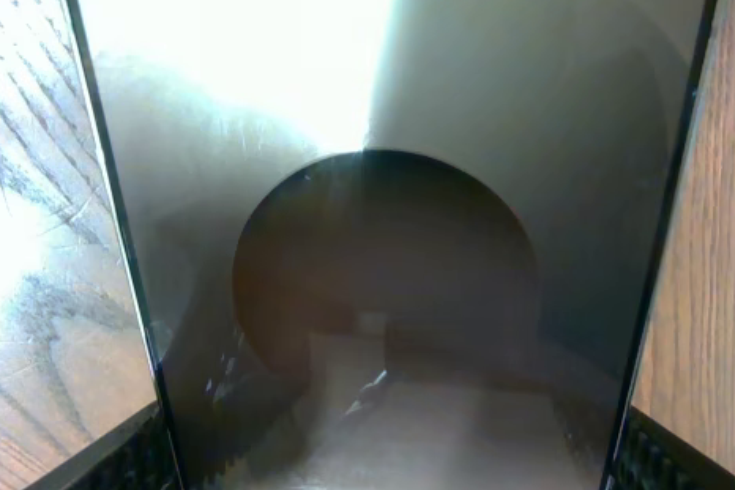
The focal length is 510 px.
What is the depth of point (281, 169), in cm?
7.6
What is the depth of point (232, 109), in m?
0.072
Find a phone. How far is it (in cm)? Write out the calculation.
Pixel: (393, 131)
Edge pixels: (125, 250), (660, 250)
Span in the image = 660 − 125 = 535 px
Real span ≈ 8.4 cm
Depth = focal length × real span ÷ span in the image = 510 × 8.4 ÷ 535 = 8.0 cm
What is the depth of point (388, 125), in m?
0.073
